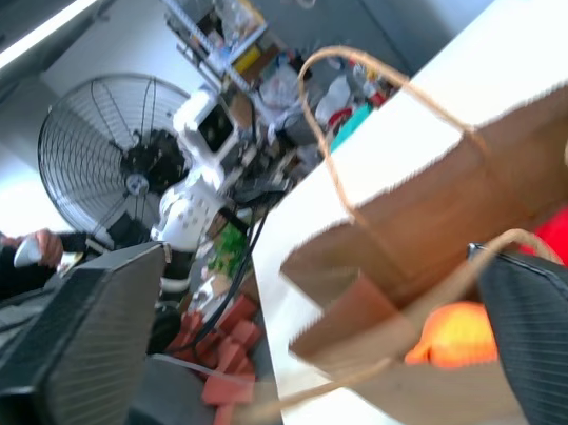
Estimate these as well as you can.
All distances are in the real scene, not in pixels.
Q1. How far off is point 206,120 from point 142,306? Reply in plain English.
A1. The distance is about 0.354 m.

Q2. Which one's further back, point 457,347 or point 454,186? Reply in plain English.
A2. Point 454,186, by depth.

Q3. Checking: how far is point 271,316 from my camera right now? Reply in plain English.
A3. 0.599 m, roughly.

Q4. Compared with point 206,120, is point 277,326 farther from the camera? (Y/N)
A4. Y.

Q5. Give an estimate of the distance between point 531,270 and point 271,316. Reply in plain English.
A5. ~0.542 m

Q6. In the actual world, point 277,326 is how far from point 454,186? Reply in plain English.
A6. I get 0.348 m.

